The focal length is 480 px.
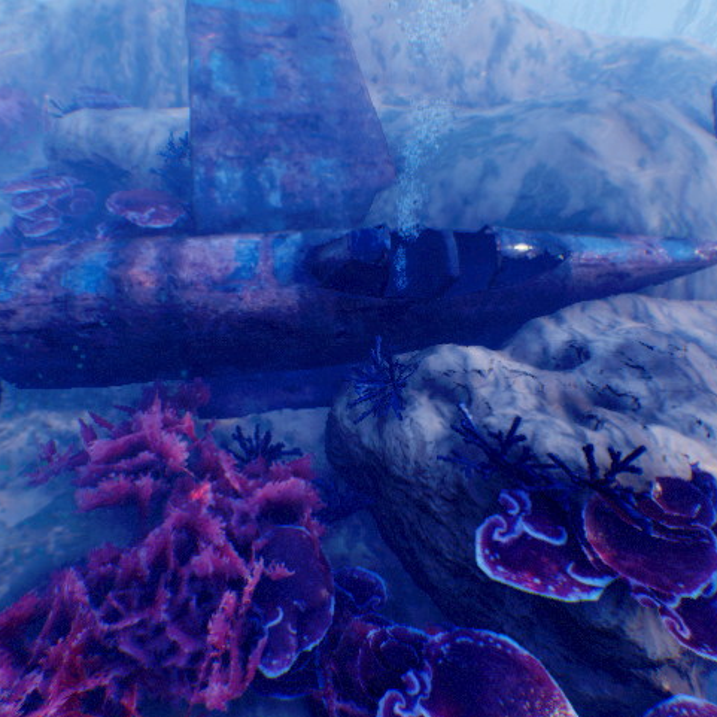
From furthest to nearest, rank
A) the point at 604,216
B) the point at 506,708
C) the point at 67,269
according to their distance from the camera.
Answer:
the point at 604,216 → the point at 67,269 → the point at 506,708

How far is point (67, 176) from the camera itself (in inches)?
278

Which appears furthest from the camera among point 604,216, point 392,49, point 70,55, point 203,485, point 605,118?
point 70,55

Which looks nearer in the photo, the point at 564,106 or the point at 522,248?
the point at 522,248

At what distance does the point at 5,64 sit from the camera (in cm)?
969

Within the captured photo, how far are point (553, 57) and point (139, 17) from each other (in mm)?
7882

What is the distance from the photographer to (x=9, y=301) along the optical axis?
170 inches

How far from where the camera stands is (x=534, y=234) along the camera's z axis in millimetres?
4881

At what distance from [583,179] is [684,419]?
299cm

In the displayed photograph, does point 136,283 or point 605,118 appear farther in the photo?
point 605,118

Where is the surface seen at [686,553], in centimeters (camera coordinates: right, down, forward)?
(188, 112, 267)

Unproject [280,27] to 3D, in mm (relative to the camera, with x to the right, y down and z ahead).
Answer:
(-1064, -4618, 6581)

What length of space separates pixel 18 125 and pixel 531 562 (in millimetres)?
11173

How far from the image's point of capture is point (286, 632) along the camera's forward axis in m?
3.37

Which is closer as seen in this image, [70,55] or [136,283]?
[136,283]

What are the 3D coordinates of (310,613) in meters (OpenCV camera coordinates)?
(-0.34, 1.85, 3.54)

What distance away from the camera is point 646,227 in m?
4.98

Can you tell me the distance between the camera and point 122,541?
13.6ft

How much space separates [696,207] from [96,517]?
677 centimetres

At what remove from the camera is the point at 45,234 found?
271 inches

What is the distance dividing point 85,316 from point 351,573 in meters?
3.20

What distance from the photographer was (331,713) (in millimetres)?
3049

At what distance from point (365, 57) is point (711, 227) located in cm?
663
